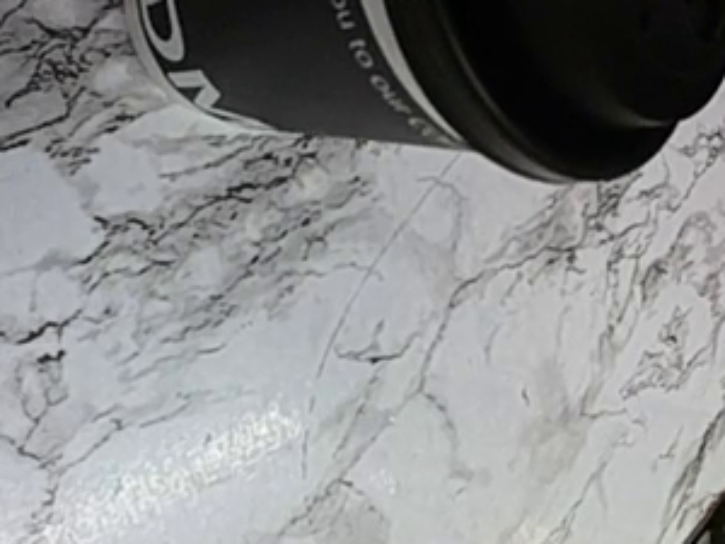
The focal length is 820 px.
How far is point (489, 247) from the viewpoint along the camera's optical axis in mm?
279

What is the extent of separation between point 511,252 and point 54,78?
17.3 centimetres

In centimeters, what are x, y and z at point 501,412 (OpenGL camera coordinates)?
(4.9, -5.1, -29.1)

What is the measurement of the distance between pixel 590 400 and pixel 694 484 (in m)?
0.13

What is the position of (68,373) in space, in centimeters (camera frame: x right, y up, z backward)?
(-6.9, -2.5, -18.3)

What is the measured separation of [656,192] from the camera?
35.9 cm

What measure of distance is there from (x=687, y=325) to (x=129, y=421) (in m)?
0.29

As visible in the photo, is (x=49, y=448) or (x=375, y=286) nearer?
(x=49, y=448)

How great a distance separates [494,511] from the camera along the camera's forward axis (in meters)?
0.29

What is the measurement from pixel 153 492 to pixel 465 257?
0.422 feet

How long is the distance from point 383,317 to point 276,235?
1.85 inches

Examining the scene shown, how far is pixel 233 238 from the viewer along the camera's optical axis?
210 millimetres

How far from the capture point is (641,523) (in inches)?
14.76

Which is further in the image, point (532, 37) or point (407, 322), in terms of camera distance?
point (407, 322)

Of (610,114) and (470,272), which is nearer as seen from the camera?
(610,114)

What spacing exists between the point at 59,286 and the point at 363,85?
0.10 m

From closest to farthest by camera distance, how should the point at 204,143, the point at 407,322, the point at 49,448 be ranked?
1. the point at 49,448
2. the point at 204,143
3. the point at 407,322

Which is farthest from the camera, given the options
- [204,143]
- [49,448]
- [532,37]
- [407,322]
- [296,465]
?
[407,322]

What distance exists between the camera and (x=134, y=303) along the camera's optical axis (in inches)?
7.58

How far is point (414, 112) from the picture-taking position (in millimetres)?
115

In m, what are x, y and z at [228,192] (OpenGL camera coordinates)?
(-0.035, 0.020, -0.208)

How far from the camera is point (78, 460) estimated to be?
0.608ft

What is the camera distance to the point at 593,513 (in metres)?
0.34
